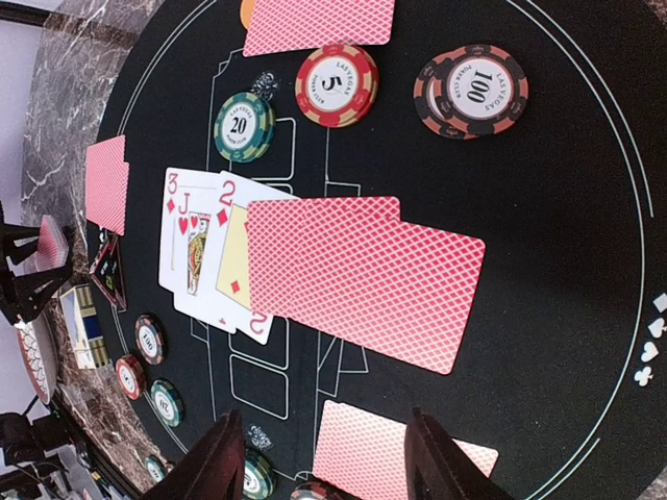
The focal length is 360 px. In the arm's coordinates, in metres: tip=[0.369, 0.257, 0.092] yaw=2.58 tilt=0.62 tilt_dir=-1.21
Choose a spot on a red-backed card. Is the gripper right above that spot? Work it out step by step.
Red-backed card: pixel (388, 286)
Going straight down, the gripper lands at: (405, 349)
Offset right in the image ≈ -0.009 m
Offset up in the image ≈ 0.030 m
Image right, in the arm's axes = (cos(yaw), sin(yaw)) = (cos(2.58), sin(2.58)) = (-0.846, 0.533)
Image up, in the arm's axes = (-sin(yaw), cos(yaw)) = (-0.533, -0.846)
Move = offset right * image right + offset up * image up = -0.009 * (-0.846, 0.533) + 0.030 * (-0.533, -0.846) = (-0.008, -0.030) m
Target = tip + move = (0.369, 0.257) + (-0.008, -0.030) = (0.361, 0.227) m
Distance to move = sqrt((-0.008)^2 + (-0.030)^2) = 0.031 m
Lined up (within 0.02 m)? 0.031 >= 0.02, so no
